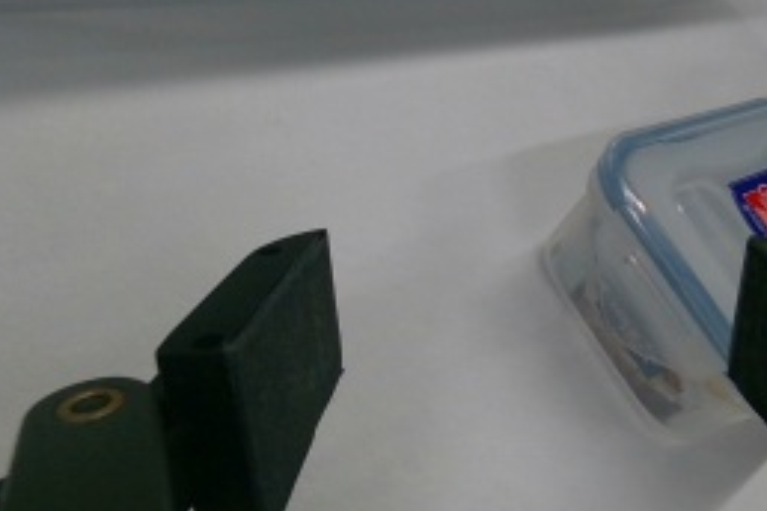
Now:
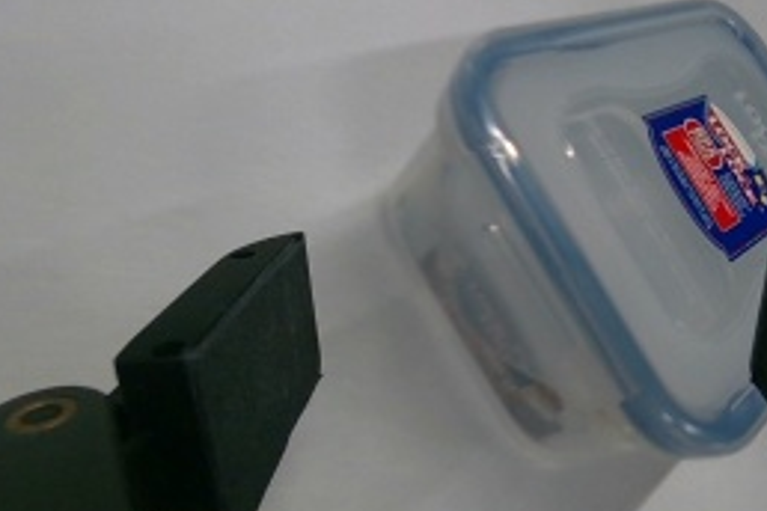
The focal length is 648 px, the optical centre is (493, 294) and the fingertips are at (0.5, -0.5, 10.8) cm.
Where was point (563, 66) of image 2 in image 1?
[671, 153]
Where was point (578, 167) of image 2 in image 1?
[686, 219]
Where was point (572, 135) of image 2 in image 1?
[680, 198]
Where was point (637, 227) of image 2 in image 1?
[729, 256]
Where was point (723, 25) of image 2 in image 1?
out of view
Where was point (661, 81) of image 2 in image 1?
[740, 159]
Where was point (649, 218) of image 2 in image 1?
[737, 251]
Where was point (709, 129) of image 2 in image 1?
out of view
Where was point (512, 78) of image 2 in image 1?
[638, 162]
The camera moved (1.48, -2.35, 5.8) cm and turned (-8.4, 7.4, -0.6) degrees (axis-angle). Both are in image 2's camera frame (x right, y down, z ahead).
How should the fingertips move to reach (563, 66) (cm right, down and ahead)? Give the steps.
Match in image 1: (671, 153)
Lens distortion: small
With the camera's turn undone = (671, 153) rotated by (8.4, -7.4, 0.6) degrees = (591, 56)
Shift in x = 591 - 563 = 28 px
Pixels from centre = 591 - 493 = 98 px
Depth = (focal length × move right - pixels from centre × move ahead) / shift = (648 × 1.48 - 98 × 5.8) / 28 = (959.04 - 568.4) / 28 = 390.64 / 28 = 14.0 cm
Right of the camera = (x - centre x) × depth / focal length = (563 - 493) × 14.0 / 648 = 1.5 cm
Down from the camera = (y - centre y) × depth / focal length = (66 - 294) × 14.0 / 648 = -4.9 cm
From the fingertips = (right, down, depth) - fingertips = (1.5, -4.9, 14.0) - (0.5, -0.5, 10.8) = (1.0, -4.4, 3.2) cm
If I closed now, would that point be between the fingertips? no
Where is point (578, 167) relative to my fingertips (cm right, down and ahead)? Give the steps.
Match in image 1: (686, 219)
Lens distortion: small
With the camera's turn undone = (686, 219) rotated by (8.4, -7.4, 0.6) degrees = (603, 126)
Shift in y = 126 - 167 = -41 px
Pixels from centre = 126 - 294 = -168 px
Depth = (focal length × move down - pixels from centre × move ahead) / shift = (648 × (-2.35) - (-168) × 5.8) / (-41) = (-1522.8 - (-974.4)) / (-41) = -548.4 / (-41) = 13.4 cm
Right of the camera = (x - centre x) × depth / focal length = (578 - 493) × 13.4 / 648 = 1.8 cm
Down from the camera = (y - centre y) × depth / focal length = (167 - 294) × 13.4 / 648 = -2.6 cm
From the fingertips = (right, down, depth) - fingertips = (1.8, -2.6, 13.4) - (0.5, -0.5, 10.8) = (1.3, -2.1, 2.6) cm
If I closed now, would that point be between the fingertips? no
